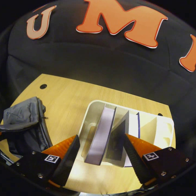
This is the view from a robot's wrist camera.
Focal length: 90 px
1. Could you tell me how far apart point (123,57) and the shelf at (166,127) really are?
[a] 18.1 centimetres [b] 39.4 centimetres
b
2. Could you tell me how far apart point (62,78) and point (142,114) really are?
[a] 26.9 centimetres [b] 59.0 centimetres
b
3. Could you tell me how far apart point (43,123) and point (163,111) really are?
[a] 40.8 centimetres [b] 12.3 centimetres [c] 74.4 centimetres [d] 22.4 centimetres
c
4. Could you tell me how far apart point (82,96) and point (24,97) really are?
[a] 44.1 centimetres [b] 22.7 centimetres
a
